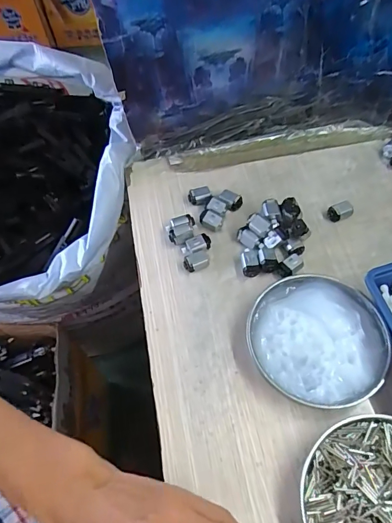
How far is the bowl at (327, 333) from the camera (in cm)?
38.9
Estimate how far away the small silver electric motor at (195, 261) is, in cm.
45.2
